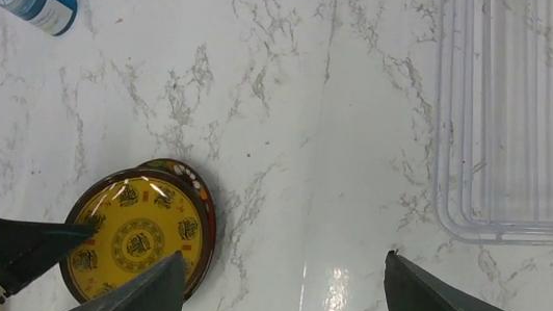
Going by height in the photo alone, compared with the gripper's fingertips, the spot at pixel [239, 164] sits higher.
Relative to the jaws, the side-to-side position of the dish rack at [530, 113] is 18.3 cm right.
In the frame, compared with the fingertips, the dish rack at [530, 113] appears higher.
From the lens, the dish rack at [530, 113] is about 30.0 cm away.
